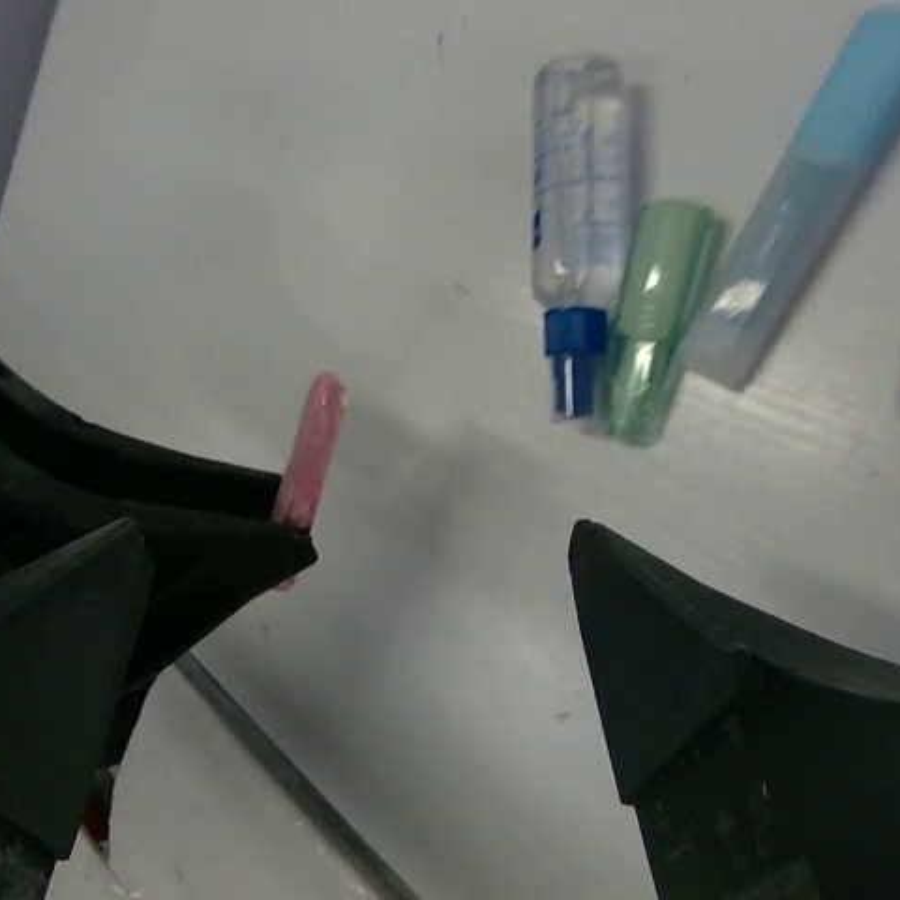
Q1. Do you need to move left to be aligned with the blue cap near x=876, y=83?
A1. Nope

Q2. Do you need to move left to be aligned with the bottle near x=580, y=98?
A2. Nope

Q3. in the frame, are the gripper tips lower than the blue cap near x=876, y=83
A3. Yep.

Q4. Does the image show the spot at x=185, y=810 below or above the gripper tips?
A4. In the image, the spot at x=185, y=810 is below the gripper tips.

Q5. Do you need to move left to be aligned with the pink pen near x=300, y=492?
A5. Yep

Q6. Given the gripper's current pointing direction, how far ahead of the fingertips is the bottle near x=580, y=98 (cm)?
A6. Approximately 19.0 cm.

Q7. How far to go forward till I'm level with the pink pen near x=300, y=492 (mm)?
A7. 71 mm along the approach axis.

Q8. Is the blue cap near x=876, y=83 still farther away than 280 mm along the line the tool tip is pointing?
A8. Nope

